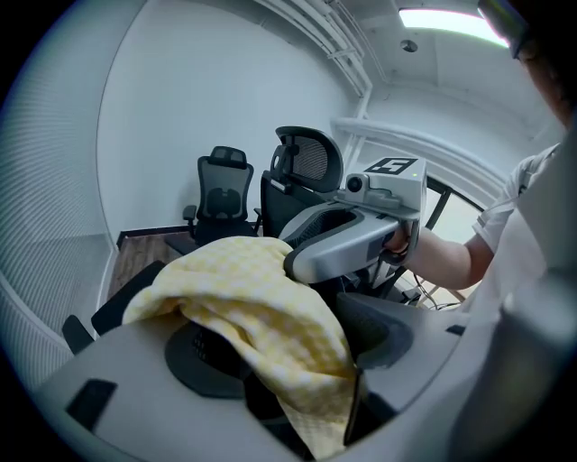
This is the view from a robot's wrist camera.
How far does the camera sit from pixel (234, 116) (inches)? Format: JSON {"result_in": 45.2}
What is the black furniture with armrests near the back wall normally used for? Sitting on
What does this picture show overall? A wide-angle view from a gripper holding a yellow and white checked cloth, with another handheld gripper, a person's arm and black office chairs in a white-walled room.
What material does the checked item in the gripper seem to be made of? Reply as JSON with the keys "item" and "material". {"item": "checked item", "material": "fabric"}
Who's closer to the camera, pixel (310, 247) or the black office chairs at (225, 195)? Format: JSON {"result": "pixel (310, 247)"}
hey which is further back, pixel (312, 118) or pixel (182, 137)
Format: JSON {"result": "pixel (312, 118)"}
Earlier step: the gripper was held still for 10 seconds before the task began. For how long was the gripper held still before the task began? 10 seconds
